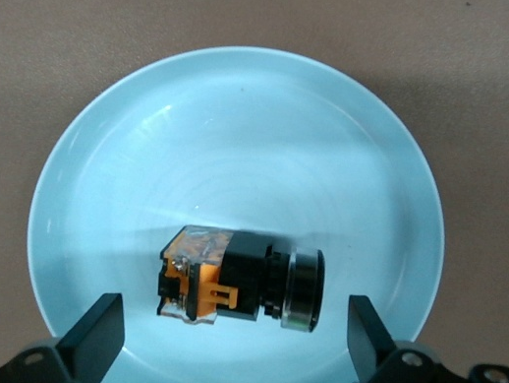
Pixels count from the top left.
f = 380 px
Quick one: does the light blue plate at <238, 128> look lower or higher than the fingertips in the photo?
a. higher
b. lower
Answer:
a.
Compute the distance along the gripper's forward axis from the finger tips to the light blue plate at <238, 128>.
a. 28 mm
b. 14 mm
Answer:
b.
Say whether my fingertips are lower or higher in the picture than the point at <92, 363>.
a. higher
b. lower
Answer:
a.
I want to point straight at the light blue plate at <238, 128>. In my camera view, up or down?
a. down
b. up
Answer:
b.
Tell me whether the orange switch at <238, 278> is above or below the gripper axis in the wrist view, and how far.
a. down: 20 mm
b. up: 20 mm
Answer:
b.
